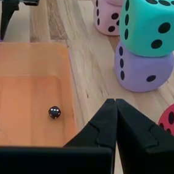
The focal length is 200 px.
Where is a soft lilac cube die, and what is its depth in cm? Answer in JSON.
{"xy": [146, 71], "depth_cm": 32.4}
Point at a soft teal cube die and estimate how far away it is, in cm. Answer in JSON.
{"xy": [154, 18], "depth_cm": 25.9}
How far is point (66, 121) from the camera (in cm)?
30.2
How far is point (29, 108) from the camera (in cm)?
30.8
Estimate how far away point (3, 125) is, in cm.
28.2
